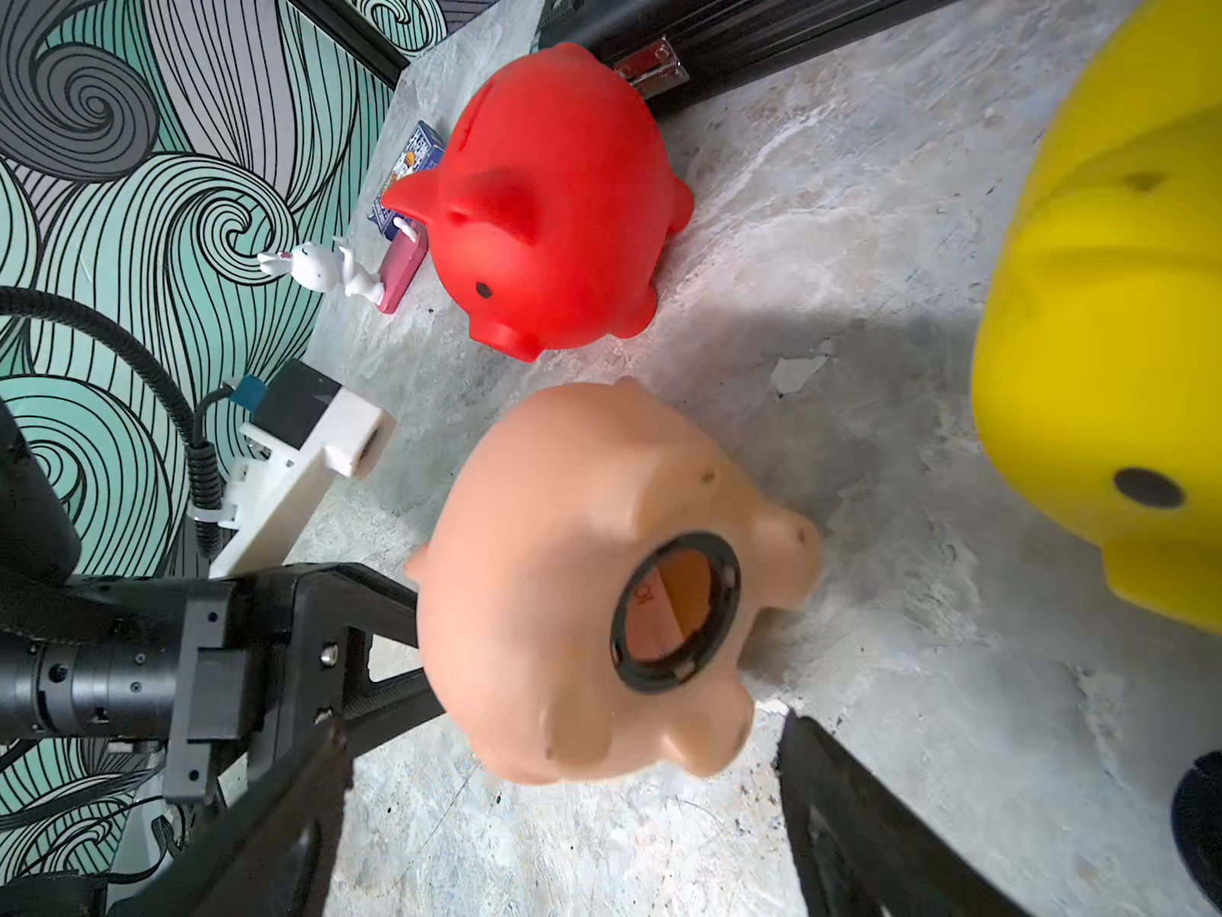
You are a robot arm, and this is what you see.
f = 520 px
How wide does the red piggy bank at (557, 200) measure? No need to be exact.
11 cm
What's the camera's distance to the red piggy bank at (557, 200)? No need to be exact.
19 cm
